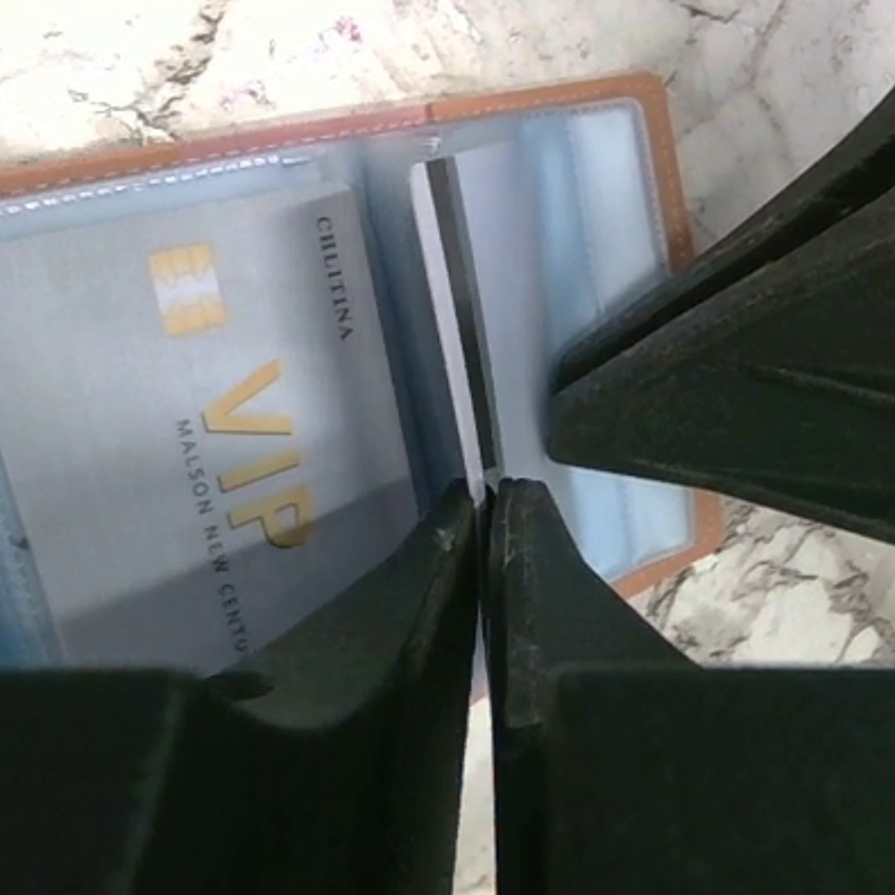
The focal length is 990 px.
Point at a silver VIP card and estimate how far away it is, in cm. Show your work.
Pixel: (171, 331)
Edge pixels: (7, 477), (393, 397)
Apparent size = √((393 − 7)² + (477 − 397)²) = 394 px
Real size ≈ 5.4 cm
Depth = focal length × real size / apparent size = 990 × 5.4 / 394 = 13.6 cm
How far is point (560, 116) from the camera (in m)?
0.17
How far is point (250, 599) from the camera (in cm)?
13.8
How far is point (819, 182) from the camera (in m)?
0.17
